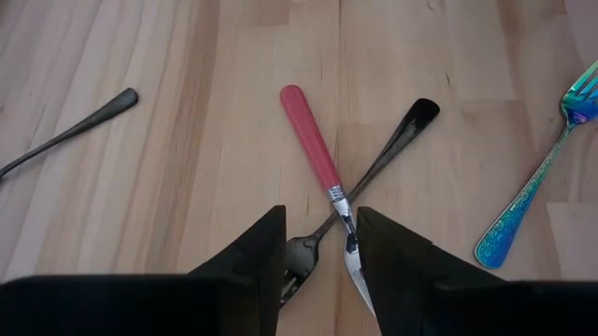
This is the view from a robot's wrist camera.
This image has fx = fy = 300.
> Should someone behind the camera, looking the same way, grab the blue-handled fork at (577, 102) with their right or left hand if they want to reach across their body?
left
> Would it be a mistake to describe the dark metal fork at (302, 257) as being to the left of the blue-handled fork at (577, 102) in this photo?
no
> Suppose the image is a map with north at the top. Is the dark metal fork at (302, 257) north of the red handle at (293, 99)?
no
